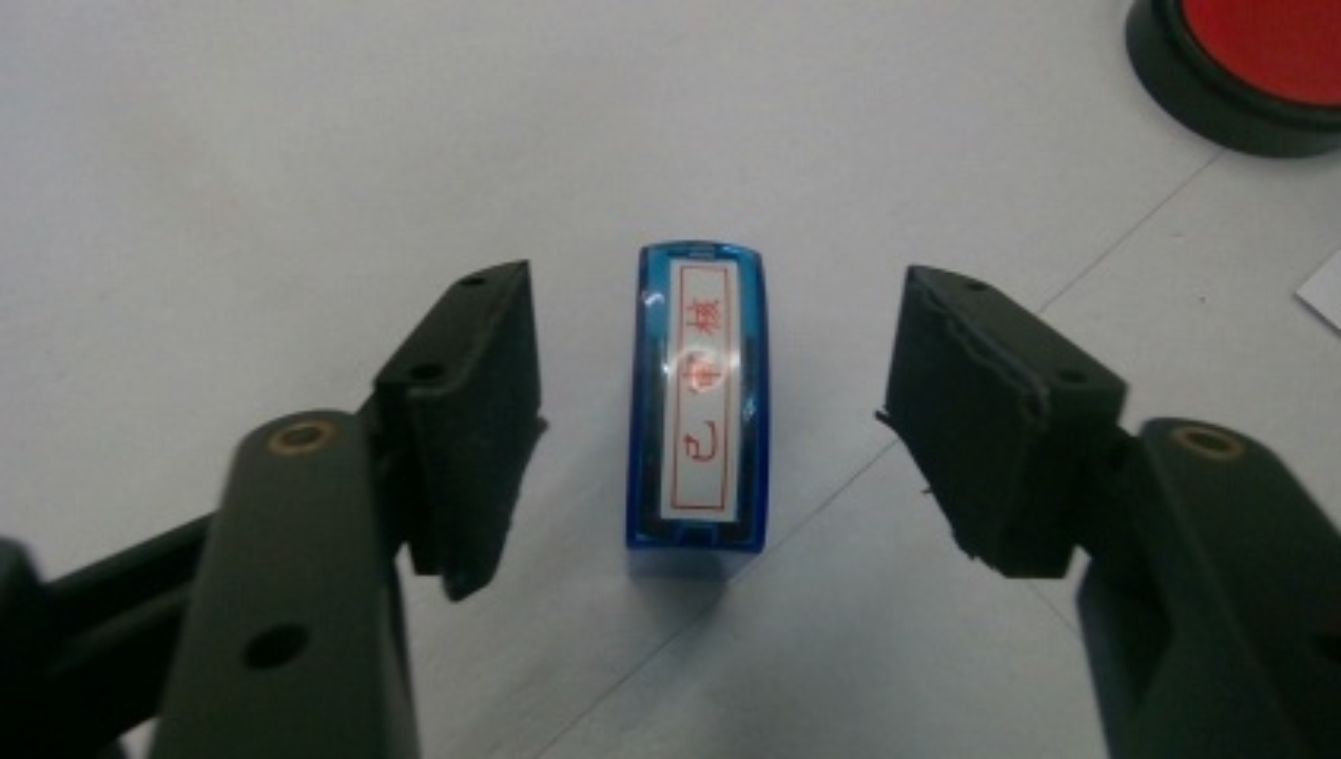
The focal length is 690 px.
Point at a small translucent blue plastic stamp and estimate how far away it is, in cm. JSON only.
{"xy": [700, 346], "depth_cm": 9.6}
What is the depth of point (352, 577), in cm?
5.7
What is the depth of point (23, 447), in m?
0.143
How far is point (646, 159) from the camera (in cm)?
17.3
